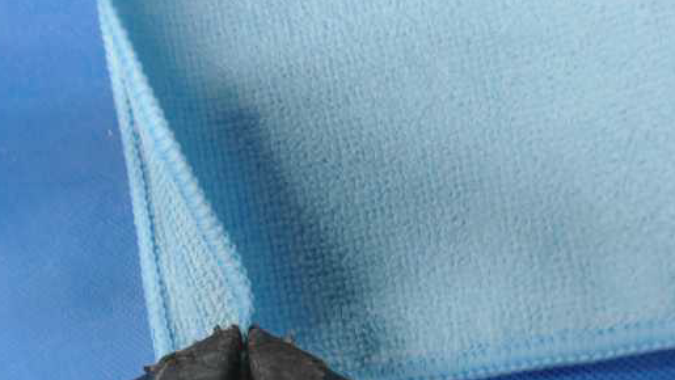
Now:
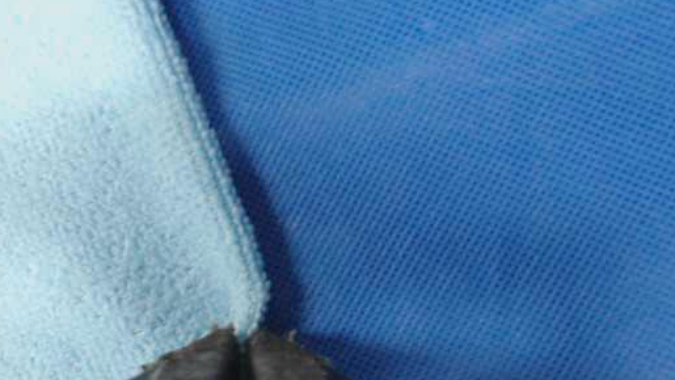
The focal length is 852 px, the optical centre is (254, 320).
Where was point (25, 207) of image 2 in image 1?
[583, 92]
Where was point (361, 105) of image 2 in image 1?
out of view
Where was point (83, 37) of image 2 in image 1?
out of view
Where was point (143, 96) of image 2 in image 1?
out of view
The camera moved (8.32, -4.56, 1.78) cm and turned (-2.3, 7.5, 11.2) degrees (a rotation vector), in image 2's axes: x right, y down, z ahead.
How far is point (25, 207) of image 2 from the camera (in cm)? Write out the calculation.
Same point in image 1: (583, 92)
Lens distortion: small
Without the rotation = (583, 92) rotated by (2.3, -7.5, -11.2) degrees = (413, 17)
Shift in x = 413 − 25 = 388 px
Pixels from centre = 413 − 254 = 159 px
Depth = (focal length × move right − pixels from centre × move ahead) ÷ shift = (852 × 8.32 − 159 × 1.78) ÷ 388 = (7088.64 − 283.02) ÷ 388 = 6805.62 ÷ 388 = 17.5 cm
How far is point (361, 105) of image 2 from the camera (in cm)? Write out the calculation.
Same point in image 1: out of view, so can't triangulate
Estimated depth ≈ 16.5 cm
